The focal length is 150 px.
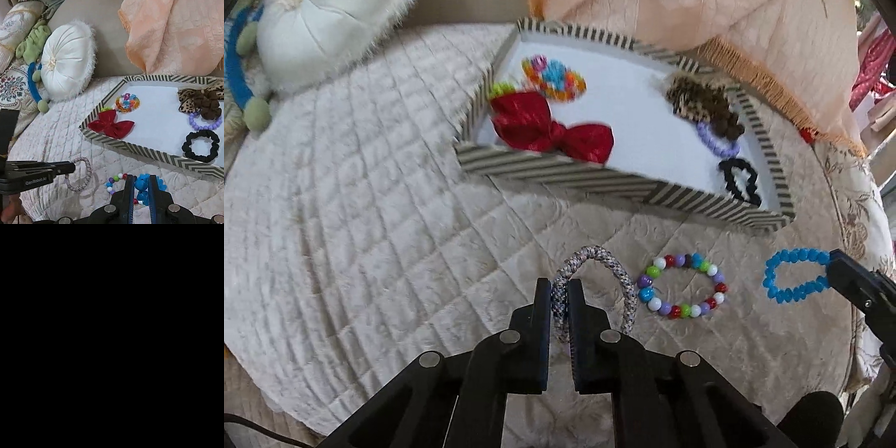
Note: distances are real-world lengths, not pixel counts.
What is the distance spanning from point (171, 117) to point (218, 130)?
0.103 metres

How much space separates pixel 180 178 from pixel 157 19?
1.355 feet

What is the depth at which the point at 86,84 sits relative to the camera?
0.601 metres

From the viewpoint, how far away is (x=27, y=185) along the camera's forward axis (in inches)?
5.62

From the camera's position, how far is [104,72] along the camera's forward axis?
700 mm

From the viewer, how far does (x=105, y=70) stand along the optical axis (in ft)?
2.255

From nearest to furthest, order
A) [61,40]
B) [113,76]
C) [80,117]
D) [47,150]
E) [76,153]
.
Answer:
[76,153], [47,150], [80,117], [61,40], [113,76]

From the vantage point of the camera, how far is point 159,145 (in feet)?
0.825

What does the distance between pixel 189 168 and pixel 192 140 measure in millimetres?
61

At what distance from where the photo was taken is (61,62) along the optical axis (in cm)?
57.7

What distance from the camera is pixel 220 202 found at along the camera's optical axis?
128mm

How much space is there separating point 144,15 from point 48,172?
0.458 meters

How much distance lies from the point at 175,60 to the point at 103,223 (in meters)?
0.450

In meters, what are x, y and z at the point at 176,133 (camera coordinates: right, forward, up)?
(0.120, 0.255, -0.038)

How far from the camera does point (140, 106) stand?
14.46 inches

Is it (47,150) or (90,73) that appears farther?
(90,73)

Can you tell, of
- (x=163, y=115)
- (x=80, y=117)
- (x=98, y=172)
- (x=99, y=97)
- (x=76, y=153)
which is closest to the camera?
(x=98, y=172)

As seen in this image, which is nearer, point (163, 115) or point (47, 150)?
point (163, 115)

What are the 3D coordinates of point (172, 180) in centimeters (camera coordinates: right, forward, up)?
(9.0, 19.1, -10.2)

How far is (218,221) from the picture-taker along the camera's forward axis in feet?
0.145

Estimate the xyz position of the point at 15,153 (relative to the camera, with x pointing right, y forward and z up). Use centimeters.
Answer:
(-45.0, 55.2, -15.7)

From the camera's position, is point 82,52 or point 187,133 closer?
point 187,133

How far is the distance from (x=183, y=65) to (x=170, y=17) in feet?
0.523
